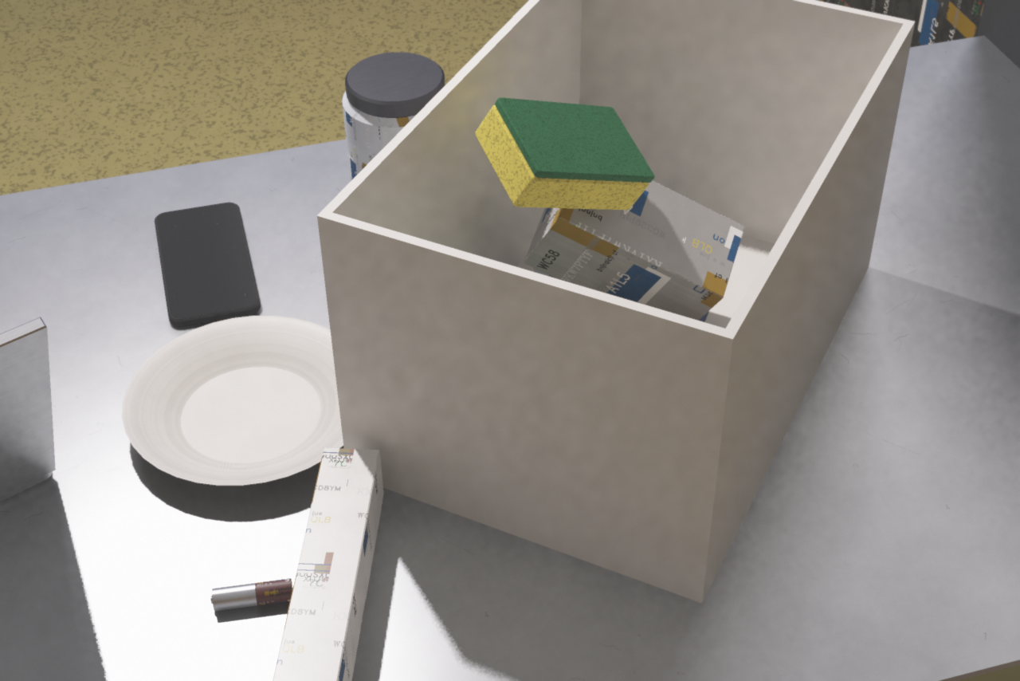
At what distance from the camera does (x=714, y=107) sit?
116.4 centimetres

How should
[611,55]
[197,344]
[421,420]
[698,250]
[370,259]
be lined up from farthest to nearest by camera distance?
1. [611,55]
2. [197,344]
3. [698,250]
4. [421,420]
5. [370,259]

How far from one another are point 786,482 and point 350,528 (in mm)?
303

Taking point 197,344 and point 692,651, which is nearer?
point 692,651

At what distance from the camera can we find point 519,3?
2869 mm

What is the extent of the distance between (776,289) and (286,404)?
0.386 metres

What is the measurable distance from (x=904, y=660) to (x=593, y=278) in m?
0.334

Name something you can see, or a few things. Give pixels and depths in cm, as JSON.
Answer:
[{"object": "sponge", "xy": [563, 155], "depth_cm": 94.7}, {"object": "box", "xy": [642, 251], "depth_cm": 101.3}]

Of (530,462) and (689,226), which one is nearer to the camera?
(530,462)

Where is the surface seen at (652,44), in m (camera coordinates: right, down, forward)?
(0.110, -0.229, 1.155)

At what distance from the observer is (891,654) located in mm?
909

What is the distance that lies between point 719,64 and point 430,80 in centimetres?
22.4

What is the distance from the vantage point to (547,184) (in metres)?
0.937

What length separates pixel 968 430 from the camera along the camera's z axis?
1056mm

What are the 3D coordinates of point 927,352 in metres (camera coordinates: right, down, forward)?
(0.313, 0.009, 1.118)

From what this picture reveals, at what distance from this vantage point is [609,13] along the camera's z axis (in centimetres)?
115.6

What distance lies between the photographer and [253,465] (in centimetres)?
102.6

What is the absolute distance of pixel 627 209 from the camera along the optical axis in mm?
1003
